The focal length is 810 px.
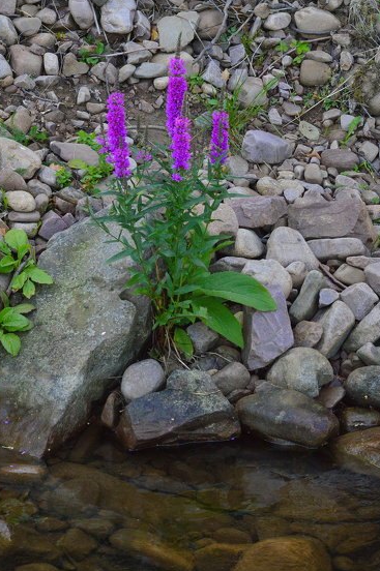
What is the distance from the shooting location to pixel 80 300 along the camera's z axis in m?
4.52

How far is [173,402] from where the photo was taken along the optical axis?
4.27 m

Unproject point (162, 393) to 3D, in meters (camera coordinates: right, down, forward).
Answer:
(-0.15, 0.58, 4.31)

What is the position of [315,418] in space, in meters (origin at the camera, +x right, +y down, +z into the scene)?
(0.66, 0.70, 4.25)

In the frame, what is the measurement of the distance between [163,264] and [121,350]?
540 mm

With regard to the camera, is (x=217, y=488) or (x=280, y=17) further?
(x=280, y=17)

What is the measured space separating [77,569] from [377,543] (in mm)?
1308

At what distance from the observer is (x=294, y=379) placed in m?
4.44

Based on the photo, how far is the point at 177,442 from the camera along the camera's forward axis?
14.0 ft

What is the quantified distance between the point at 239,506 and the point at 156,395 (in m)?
0.76

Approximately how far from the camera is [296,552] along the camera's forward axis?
3.45 meters

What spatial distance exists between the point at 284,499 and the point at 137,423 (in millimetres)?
836

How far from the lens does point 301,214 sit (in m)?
5.22

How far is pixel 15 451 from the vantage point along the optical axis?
4088 mm

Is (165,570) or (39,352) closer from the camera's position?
(165,570)

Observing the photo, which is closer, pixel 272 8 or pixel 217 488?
pixel 217 488

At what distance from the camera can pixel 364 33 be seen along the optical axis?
6399 mm

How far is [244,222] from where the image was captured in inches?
202

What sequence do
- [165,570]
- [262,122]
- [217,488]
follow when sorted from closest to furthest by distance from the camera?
[165,570]
[217,488]
[262,122]

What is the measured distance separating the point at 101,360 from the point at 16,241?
2.96ft

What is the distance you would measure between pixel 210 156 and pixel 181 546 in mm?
1867

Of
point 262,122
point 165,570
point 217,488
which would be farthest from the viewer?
point 262,122

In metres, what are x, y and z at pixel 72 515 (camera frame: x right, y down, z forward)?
(-0.54, 1.06, 3.69)
